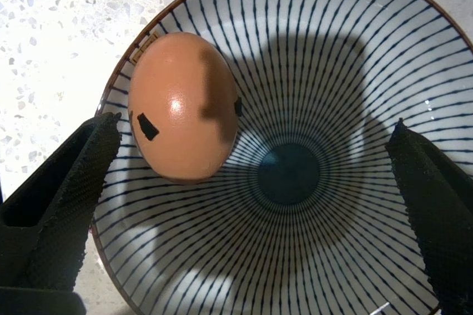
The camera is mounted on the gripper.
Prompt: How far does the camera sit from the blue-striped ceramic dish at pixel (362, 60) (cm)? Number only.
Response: 15.6

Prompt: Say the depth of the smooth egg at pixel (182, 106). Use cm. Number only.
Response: 12.1

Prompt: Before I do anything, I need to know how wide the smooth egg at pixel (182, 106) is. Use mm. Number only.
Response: 40

